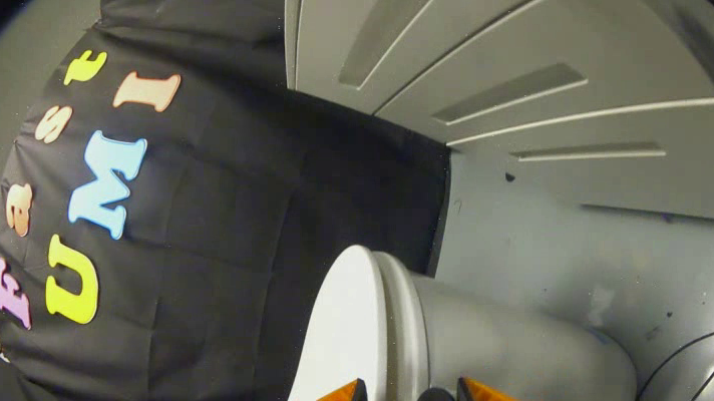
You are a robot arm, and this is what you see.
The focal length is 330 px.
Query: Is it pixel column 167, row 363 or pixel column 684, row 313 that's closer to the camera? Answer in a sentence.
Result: Of pixel column 167, row 363 and pixel column 684, row 313, the lower depth value goes to pixel column 684, row 313.
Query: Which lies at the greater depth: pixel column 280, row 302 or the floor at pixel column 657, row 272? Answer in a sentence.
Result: Between pixel column 280, row 302 and the floor at pixel column 657, row 272, the more distant from the lens is pixel column 280, row 302.
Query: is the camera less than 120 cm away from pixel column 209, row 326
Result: yes
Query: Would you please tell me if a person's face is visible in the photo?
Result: No, there is no face to be seen in the photo.
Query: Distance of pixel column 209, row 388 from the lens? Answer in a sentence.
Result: Pixel column 209, row 388 appears at a camera distance of 87.7 cm.
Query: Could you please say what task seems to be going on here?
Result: The gripper seems to be approaching or handling a pale cylindrical object with a white top, though the exact task isn't clear.
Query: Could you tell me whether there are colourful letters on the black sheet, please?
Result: Yes, there are.
